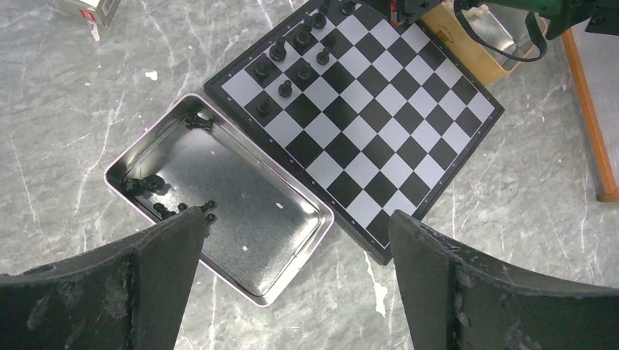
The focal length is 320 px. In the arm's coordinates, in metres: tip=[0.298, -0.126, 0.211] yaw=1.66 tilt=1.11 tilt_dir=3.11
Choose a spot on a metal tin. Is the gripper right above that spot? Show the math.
Metal tin: pixel (267, 231)
Where the gripper would land: (258, 229)
Offset right in the picture ~ 0.010 m
Offset up in the picture ~ -0.002 m
Picture right, in the arm's axes = (cos(yaw), sin(yaw)) = (cos(1.66), sin(1.66)) = (-0.089, 0.996)
Picture up, in the arm's axes = (-sin(yaw), cos(yaw)) = (-0.996, -0.089)
Move = offset right * picture right + offset up * picture up = 0.010 * (-0.089, 0.996) + (-0.002) * (-0.996, -0.089) = (0.001, 0.010) m
Goal = tip + move = (0.298, -0.126) + (0.001, 0.010) = (0.299, -0.116) m
Distance to move = sqrt(0.001**2 + 0.010**2) = 0.010 m
Lined up (within 0.02 m)? 0.010 < 0.02, so yes
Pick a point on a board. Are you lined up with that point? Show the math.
Board: pixel (374, 131)
Where the gripper would land: (258, 229)
Offset right in the picture ~ 0.131 m
Offset up in the picture ~ 0.119 m
Picture right, in the arm's axes = (cos(yaw), sin(yaw)) = (cos(1.66), sin(1.66)) = (-0.089, 0.996)
Picture up, in the arm's axes = (-sin(yaw), cos(yaw)) = (-0.996, -0.089)
Move = offset right * picture right + offset up * picture up = 0.131 * (-0.089, 0.996) + 0.119 * (-0.996, -0.089) = (-0.130, 0.120) m
Goal = tip + move = (0.298, -0.126) + (-0.130, 0.120) = (0.168, -0.006) m
Distance to move = sqrt((-0.130)**2 + 0.120**2) = 0.177 m
Lined up (within 0.02 m)? 0.177 >= 0.02, so no
